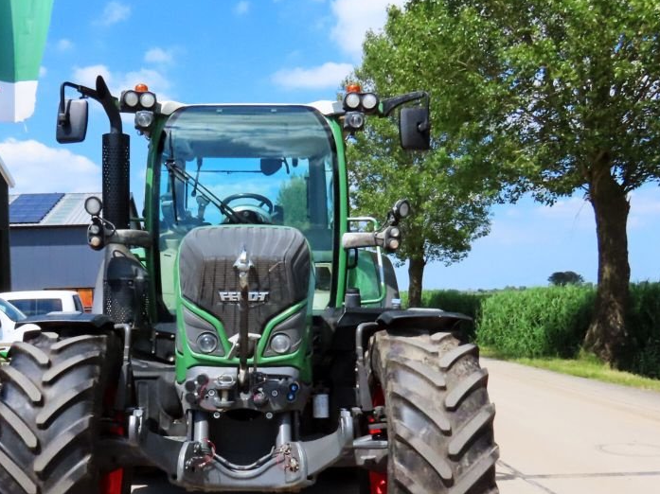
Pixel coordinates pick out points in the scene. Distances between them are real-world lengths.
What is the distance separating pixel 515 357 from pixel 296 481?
1982 cm

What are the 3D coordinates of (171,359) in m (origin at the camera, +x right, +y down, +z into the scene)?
(-0.99, 0.70, 4.95)

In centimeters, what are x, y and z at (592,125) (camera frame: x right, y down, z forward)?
(493, -226, 1644)

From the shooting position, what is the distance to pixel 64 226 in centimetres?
3787

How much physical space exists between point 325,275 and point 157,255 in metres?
1.14

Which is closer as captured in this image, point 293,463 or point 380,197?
point 293,463

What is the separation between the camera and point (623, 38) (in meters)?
15.2

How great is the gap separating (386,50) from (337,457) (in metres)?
23.1

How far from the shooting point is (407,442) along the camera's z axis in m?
3.85

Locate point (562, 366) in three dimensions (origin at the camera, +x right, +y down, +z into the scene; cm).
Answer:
(512, 270, 1851)

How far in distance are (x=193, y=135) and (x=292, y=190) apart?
77cm

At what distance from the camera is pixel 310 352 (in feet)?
14.6

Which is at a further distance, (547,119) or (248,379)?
(547,119)

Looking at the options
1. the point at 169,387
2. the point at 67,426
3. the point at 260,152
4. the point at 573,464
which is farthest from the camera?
the point at 573,464

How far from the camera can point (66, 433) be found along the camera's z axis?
3.75 metres

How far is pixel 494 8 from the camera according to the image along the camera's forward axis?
17643 mm

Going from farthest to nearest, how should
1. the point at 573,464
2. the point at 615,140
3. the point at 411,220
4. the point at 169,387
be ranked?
the point at 411,220 > the point at 615,140 > the point at 573,464 > the point at 169,387

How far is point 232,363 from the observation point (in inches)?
164

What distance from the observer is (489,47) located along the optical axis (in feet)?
57.6

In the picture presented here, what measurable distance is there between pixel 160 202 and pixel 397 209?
68.2 inches

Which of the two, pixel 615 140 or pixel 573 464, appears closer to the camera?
pixel 573 464

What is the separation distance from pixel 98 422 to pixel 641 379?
44.5ft

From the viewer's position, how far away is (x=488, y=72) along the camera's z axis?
17.7m
